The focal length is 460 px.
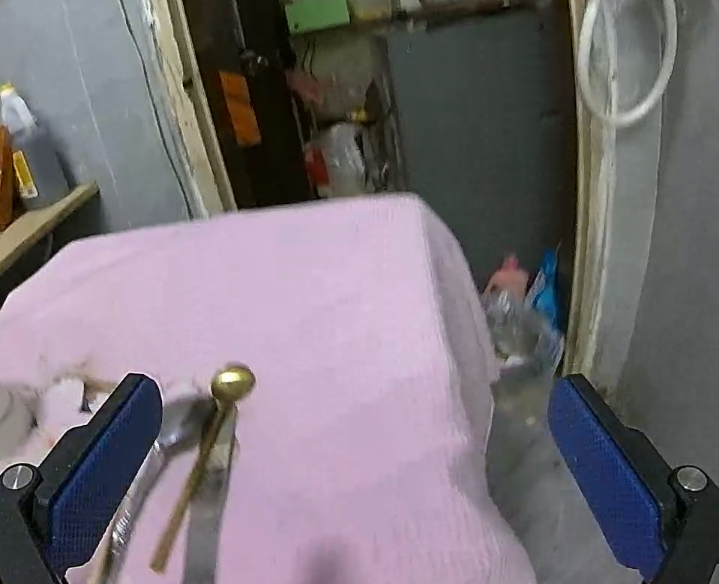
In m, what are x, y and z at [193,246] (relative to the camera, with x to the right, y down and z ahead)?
(-0.169, -0.045, 0.448)

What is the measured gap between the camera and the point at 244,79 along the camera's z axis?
1.345m

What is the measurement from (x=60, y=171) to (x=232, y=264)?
580 millimetres

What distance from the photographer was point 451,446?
224 millimetres

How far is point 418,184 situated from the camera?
115.0 cm

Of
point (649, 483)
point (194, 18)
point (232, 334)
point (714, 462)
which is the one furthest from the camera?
point (194, 18)

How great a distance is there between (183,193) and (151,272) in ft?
1.428

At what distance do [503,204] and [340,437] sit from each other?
107.2cm

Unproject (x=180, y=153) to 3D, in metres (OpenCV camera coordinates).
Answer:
(-0.322, -0.244, 0.756)

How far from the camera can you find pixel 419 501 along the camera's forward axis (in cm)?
19.6

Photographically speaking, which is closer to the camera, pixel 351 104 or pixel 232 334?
pixel 232 334

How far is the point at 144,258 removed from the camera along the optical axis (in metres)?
0.442

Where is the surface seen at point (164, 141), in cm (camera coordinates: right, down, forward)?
(-35.0, -26.4, 74.2)

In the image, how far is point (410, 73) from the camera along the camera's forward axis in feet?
3.206

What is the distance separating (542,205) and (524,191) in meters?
0.075

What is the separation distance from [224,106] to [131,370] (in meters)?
0.680

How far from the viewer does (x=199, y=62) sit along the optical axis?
0.723 m

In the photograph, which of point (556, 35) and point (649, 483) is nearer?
point (649, 483)

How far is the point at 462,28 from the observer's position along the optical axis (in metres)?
0.920

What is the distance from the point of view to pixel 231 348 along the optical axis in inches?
12.44

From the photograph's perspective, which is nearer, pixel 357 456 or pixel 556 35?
pixel 357 456

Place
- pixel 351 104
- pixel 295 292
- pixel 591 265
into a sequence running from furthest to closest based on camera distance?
pixel 351 104
pixel 591 265
pixel 295 292

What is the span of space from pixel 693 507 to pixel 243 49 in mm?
1613
